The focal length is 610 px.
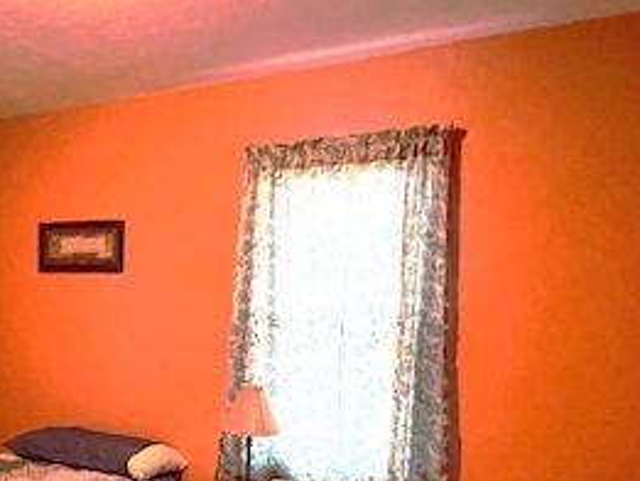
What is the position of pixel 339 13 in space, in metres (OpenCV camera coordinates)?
(0.02, -0.78, 2.51)

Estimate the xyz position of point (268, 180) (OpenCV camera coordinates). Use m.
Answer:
(-0.26, -0.24, 2.85)

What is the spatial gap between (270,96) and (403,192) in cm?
77

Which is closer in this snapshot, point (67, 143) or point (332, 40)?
point (332, 40)

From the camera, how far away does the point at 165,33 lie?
8.31 ft

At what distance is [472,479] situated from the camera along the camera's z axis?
8.35ft

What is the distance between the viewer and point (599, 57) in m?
2.66

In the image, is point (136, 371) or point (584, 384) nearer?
point (584, 384)

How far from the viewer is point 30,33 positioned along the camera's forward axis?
241 centimetres

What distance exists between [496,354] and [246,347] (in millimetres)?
1032

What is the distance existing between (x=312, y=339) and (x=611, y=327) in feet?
3.58

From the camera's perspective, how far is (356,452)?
2588mm

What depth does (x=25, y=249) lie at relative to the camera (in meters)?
3.30

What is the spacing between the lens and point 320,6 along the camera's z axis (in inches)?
95.9

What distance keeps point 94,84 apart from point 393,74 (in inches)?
55.0

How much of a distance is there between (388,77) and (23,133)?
201 cm

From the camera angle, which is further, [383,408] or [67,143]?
[67,143]

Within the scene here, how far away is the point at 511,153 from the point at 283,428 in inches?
56.3

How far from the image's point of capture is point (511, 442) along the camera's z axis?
2.54m

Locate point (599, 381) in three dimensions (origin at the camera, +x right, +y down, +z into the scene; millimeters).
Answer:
(993, 561, 2495)

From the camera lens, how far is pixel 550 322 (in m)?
2.57
